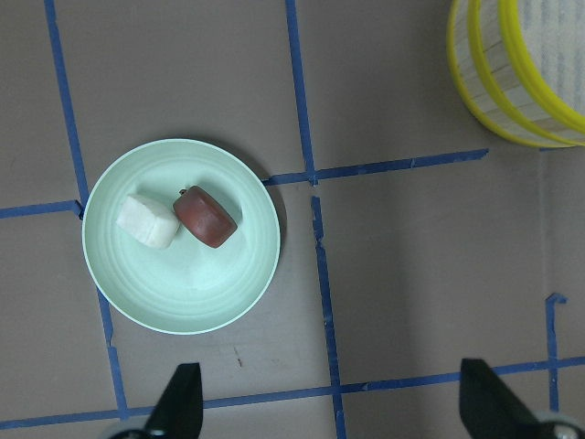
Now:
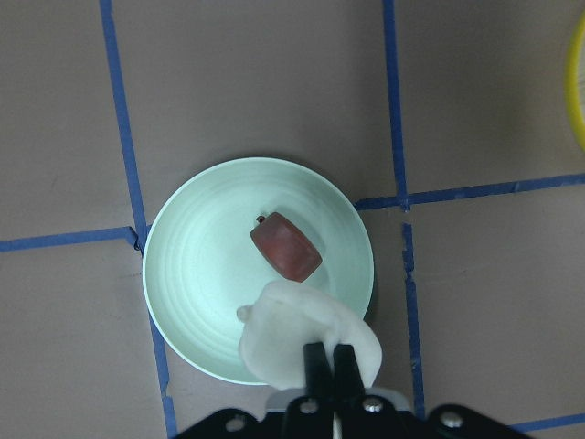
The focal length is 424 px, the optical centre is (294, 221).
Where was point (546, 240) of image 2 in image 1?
[441, 211]
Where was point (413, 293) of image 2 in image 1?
[323, 257]
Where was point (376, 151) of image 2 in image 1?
[285, 132]
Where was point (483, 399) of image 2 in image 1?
[390, 353]
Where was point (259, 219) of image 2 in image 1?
[181, 191]
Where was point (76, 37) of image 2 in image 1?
[26, 39]
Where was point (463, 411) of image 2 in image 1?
on the gripper
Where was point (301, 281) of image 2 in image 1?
[216, 246]
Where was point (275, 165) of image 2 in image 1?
[192, 144]
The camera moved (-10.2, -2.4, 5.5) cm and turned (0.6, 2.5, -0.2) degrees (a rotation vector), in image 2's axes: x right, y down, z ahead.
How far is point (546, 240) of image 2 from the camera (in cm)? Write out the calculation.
Match in image 1: (441, 211)
Lens distortion: small
Corrected for the turn = (441, 211) rotated by (-0.6, -2.5, 0.2) degrees = (421, 216)
Disparity in x = 421 - 546 = -125 px
Pixels from centre = 421 - 294 = 127 px
Depth = (focal length · move right - pixels from centre · move ahead) / disparity = (424 · (-10.2) - 127 · 5.5) / (-125) = (-4324.8 - 698.5) / (-125) = -5023.3 / (-125) = 40.2 cm
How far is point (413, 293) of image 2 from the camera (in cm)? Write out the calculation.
Match in image 1: (323, 257)
Lens distortion: small
Corrected for the turn = (323, 257) rotated by (-0.6, -2.5, 0.2) degrees = (304, 261)
Disparity in x = 304 - 413 = -109 px
Pixels from centre = 304 - 294 = 10 px
Depth = (focal length · move right - pixels from centre · move ahead) / disparity = (424 · (-10.2) - 10 · 5.5) / (-109) = (-4324.8 - 55) / (-109) = -4379.8 / (-109) = 40.2 cm
